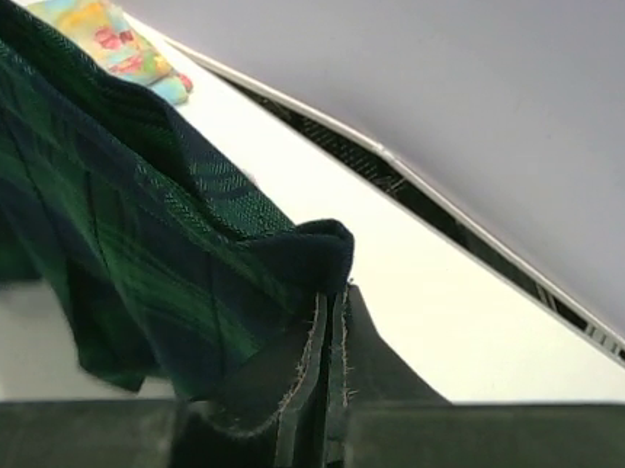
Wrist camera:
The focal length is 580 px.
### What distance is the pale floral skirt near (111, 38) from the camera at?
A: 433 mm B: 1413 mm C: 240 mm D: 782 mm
D

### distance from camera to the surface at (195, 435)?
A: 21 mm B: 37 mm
B

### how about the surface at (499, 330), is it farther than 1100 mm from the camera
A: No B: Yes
A

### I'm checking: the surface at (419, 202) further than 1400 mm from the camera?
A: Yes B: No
B

